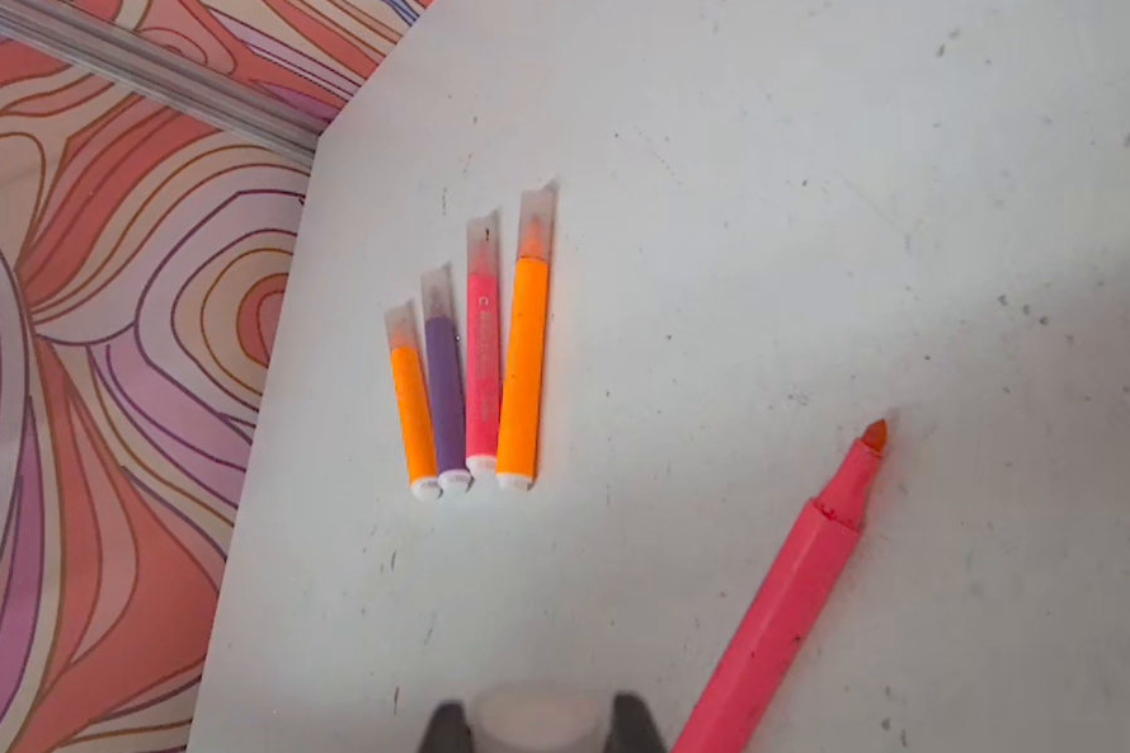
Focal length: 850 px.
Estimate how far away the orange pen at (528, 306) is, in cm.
38.1
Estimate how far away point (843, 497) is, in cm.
21.7
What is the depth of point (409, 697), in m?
0.38
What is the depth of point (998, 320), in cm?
20.8
